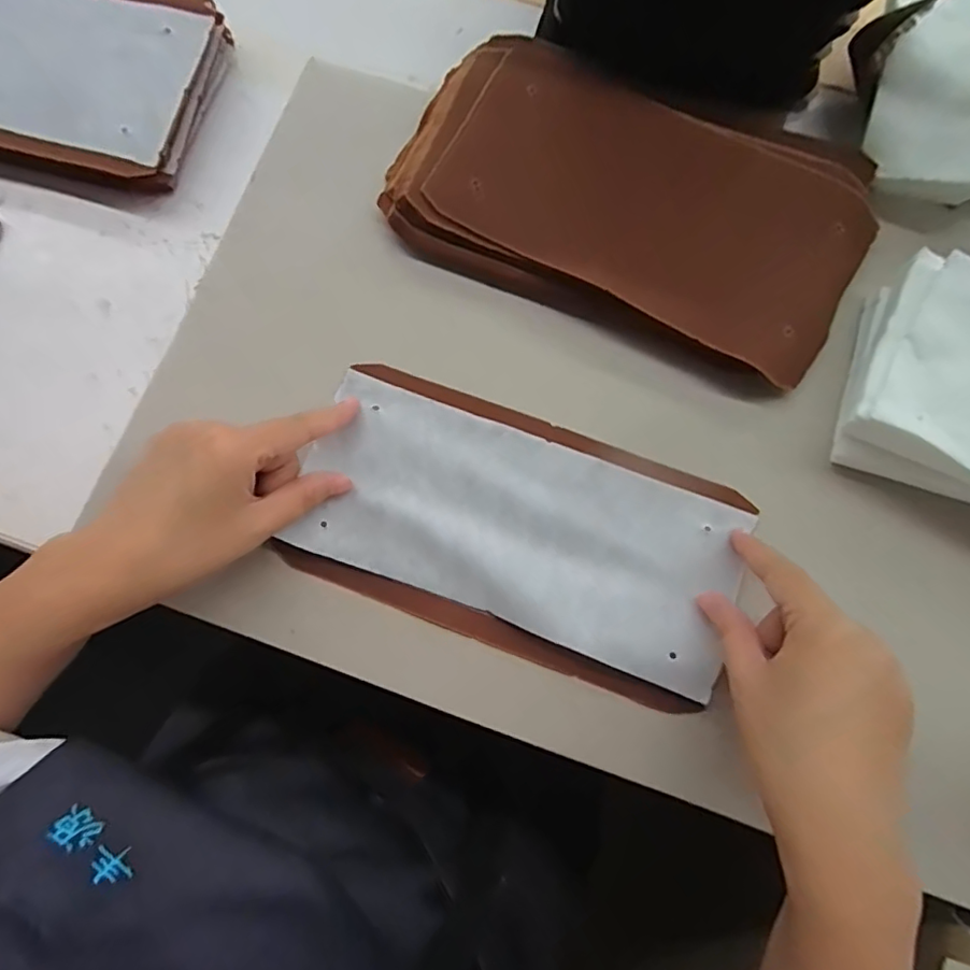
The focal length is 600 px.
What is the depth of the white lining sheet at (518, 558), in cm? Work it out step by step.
Edge pixels: (310, 447), (733, 599)
Real size ≈ 25.4 cm
Size in the image = √((733 − 310)² + (599 − 447)²) = 449 px
Depth = focal length × real size ÷ size in the image = 600 × 25.4 ÷ 449 = 33.9 cm
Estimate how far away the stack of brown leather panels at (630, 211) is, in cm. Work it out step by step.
Edge pixels: (419, 123), (851, 280)
Real size ≈ 28.3 cm
Size in the image = √((851 − 419)² + (280 − 123)²) = 460 px
Depth = focal length × real size ÷ size in the image = 600 × 28.3 ÷ 460 = 36.9 cm
